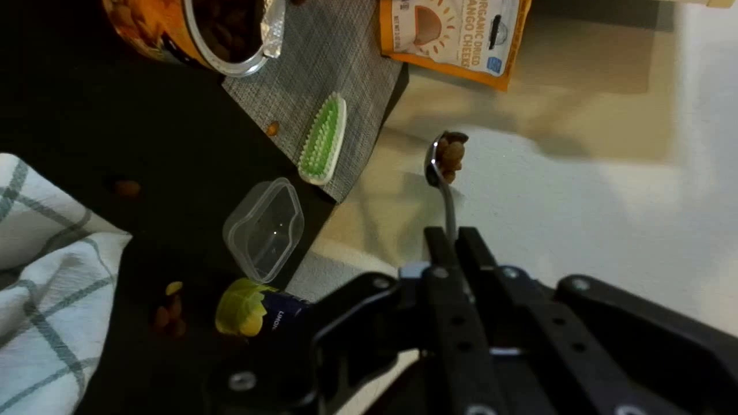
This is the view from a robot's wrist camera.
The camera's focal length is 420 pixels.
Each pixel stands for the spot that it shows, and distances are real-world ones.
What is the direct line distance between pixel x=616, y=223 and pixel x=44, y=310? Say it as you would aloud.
Fifty-eight centimetres.
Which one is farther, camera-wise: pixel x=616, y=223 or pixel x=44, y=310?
Pixel x=616, y=223.
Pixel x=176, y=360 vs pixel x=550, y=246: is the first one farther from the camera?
No.
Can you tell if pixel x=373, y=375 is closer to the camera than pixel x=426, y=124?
Yes.
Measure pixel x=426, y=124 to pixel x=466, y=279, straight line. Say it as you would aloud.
Fifty-eight centimetres.
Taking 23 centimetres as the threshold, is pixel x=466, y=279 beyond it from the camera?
No.
